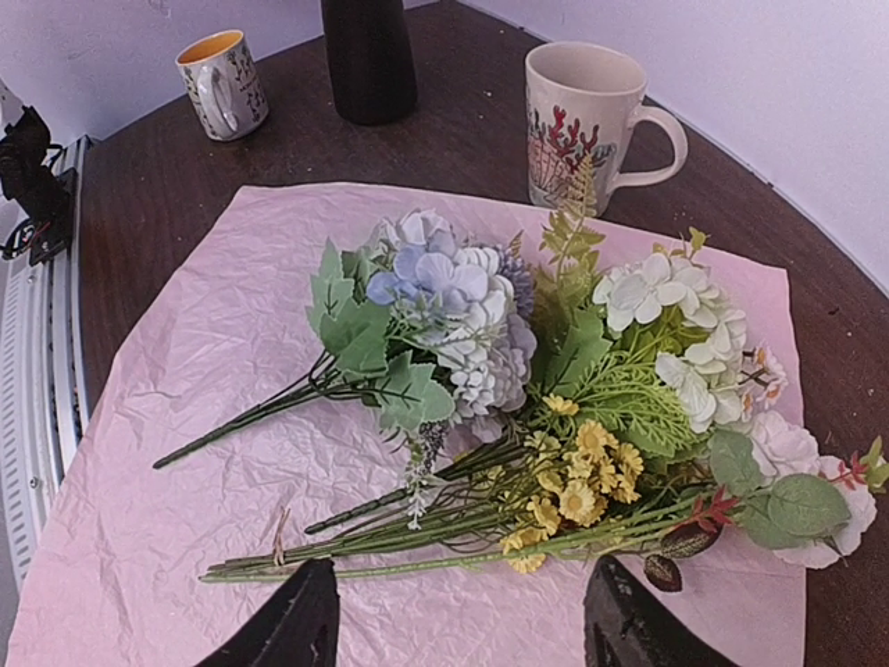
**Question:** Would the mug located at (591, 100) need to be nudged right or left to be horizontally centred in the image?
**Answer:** Left

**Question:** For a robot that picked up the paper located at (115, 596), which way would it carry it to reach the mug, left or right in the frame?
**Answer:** Right

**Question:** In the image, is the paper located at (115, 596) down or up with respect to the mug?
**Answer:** Down

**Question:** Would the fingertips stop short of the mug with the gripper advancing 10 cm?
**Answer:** Yes

